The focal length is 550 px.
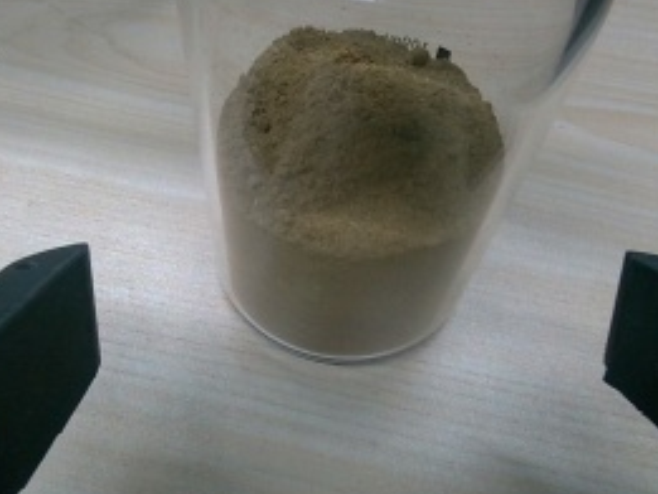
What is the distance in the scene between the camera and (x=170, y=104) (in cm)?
22.8

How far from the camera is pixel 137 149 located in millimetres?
210

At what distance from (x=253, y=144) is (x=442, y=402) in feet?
0.31

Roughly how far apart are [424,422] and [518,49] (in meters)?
0.10

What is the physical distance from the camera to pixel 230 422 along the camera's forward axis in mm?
147

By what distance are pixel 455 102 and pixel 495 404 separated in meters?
0.10

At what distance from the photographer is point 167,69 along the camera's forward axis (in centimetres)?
24.4

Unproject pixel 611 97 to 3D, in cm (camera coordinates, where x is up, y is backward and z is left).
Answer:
(6.9, -25.5, -12.9)

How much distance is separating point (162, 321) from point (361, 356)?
61 mm

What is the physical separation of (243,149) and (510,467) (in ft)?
0.35

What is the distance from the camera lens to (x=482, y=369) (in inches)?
6.47

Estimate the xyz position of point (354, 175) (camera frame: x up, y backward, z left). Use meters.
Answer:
(0.013, -0.102, -0.005)

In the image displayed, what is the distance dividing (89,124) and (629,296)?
201 mm

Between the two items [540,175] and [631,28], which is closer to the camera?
[540,175]

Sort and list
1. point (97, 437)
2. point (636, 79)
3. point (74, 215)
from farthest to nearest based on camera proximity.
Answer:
point (636, 79) > point (74, 215) > point (97, 437)

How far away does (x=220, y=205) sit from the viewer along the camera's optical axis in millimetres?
131

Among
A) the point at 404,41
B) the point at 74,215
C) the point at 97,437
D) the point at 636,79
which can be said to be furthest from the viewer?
the point at 636,79

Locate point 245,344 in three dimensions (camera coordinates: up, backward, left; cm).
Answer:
(-2.9, -16.2, 2.5)

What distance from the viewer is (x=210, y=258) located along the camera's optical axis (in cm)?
18.1

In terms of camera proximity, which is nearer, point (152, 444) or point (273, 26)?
point (273, 26)

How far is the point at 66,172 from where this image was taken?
0.20 m

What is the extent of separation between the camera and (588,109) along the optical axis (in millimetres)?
248
